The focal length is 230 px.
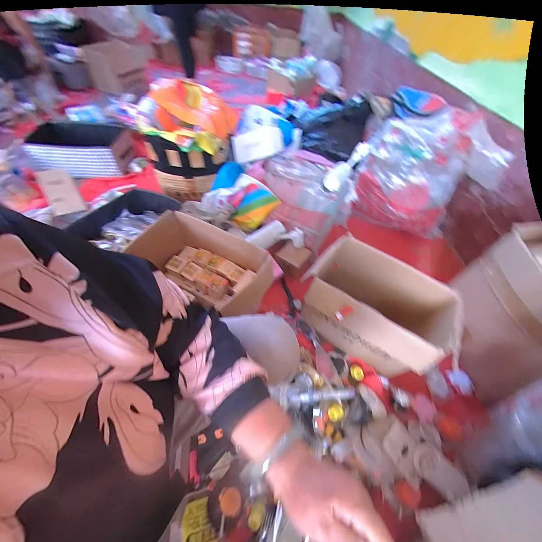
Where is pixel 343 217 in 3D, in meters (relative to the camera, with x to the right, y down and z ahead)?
(0.361, -0.264, 1.142)

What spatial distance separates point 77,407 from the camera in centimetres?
17.2

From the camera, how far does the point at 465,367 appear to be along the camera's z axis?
850mm

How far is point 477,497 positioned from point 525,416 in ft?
0.761

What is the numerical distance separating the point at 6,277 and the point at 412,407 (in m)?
0.982

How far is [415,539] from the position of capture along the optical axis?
564 millimetres

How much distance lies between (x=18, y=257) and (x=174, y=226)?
2.061ft

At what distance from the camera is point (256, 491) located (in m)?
0.568

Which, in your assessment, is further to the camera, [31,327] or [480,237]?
[480,237]

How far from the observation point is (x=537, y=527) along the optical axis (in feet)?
1.284

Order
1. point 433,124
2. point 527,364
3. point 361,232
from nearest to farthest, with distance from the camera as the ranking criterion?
point 527,364
point 433,124
point 361,232

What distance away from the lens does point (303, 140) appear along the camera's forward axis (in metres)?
1.284

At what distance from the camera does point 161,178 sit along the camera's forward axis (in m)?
1.011

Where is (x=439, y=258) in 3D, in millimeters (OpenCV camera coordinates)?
(840, -62, 1143)

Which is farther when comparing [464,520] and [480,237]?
[480,237]

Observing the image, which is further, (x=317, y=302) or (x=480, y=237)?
(x=480, y=237)

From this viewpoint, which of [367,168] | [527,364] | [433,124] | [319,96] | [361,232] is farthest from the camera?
[319,96]

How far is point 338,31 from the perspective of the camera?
2034 mm

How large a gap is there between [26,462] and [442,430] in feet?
3.157

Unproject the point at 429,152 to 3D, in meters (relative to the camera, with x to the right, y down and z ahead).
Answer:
(0.586, -0.438, 0.853)

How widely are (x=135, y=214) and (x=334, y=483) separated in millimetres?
1096

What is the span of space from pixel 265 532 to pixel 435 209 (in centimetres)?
127.8

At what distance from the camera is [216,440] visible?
2.163 ft
